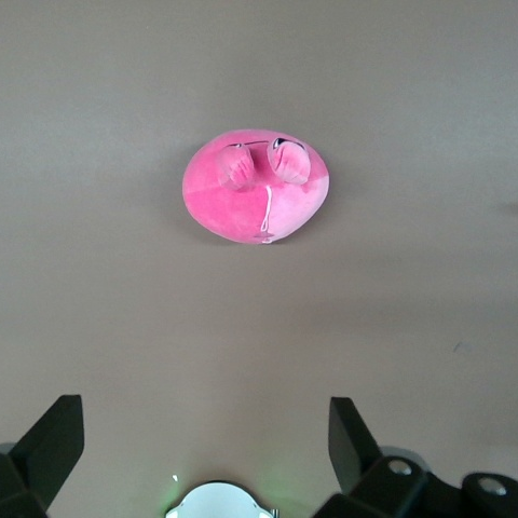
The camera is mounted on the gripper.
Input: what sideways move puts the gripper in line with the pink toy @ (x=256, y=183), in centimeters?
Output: Just about 3.8 centimeters right.
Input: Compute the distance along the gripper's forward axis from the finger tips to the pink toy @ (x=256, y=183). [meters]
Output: About 0.337 meters along the axis.
